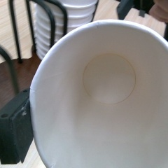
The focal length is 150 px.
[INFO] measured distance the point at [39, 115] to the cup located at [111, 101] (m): 0.09
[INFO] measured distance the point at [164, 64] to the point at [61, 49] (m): 0.05
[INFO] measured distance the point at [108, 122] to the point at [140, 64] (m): 0.05
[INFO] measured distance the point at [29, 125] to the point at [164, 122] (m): 0.07
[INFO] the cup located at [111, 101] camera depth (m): 0.15
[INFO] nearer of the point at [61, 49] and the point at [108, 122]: point at [61, 49]
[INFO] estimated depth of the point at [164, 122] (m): 0.08
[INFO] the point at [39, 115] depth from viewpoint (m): 0.08
